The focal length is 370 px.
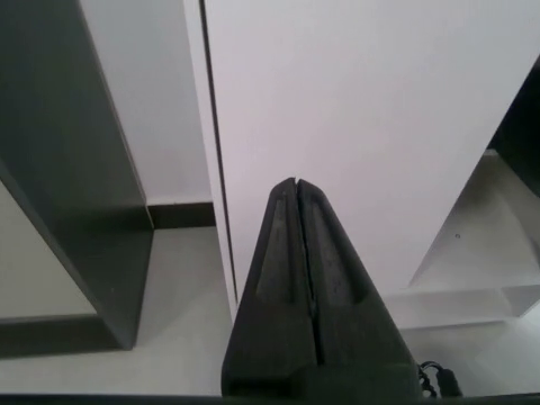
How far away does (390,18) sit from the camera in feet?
0.812

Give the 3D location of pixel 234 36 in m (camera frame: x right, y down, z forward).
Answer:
(-0.024, -0.112, 0.249)

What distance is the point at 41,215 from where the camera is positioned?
0.360m

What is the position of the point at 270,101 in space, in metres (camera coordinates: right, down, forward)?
(0.000, -0.078, 0.286)

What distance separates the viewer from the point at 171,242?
746 millimetres

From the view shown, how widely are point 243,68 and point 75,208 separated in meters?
0.290

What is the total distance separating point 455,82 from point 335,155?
10.9 cm

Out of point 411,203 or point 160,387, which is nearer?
point 411,203

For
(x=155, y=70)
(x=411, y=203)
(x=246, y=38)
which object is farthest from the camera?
(x=155, y=70)

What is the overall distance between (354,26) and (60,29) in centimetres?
34.7

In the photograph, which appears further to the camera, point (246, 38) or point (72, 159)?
point (72, 159)

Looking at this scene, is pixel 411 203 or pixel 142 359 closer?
pixel 411 203

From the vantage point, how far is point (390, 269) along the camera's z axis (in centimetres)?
48.1

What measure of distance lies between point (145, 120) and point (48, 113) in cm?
21.4

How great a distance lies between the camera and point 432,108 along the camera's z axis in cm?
30.2

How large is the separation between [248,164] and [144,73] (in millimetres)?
306

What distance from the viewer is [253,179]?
34.5cm

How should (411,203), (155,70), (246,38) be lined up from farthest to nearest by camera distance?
(155,70), (411,203), (246,38)

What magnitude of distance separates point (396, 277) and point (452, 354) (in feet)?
0.750

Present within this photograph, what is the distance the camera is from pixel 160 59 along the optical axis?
1.720ft

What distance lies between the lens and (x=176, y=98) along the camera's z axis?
0.569 metres

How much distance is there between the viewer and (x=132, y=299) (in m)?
0.602

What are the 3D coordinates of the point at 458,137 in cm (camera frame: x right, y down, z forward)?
(16.8, -5.7, 32.7)
